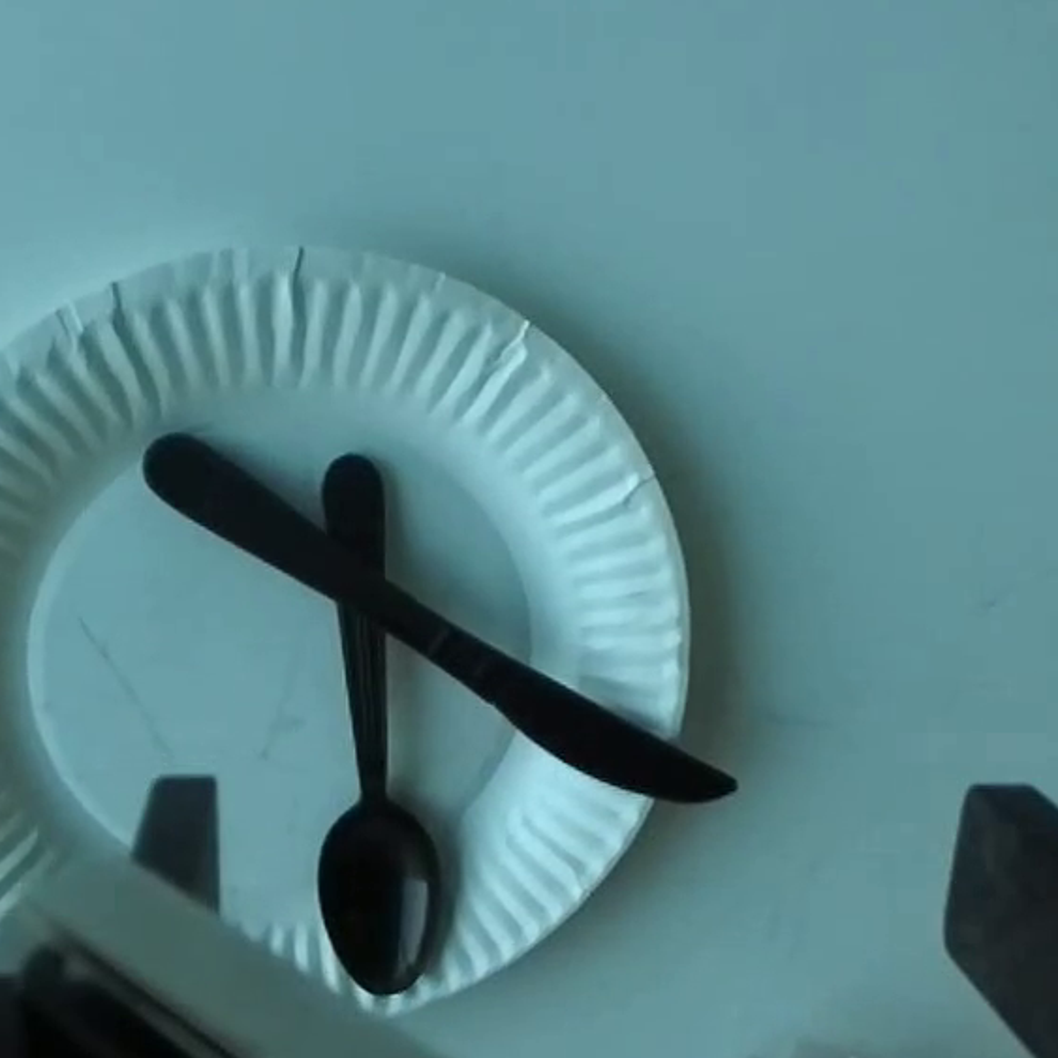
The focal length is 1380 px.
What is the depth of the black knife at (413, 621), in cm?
38.3
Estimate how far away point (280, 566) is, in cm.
36.5
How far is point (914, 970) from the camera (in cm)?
44.6
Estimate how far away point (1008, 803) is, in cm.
15.3
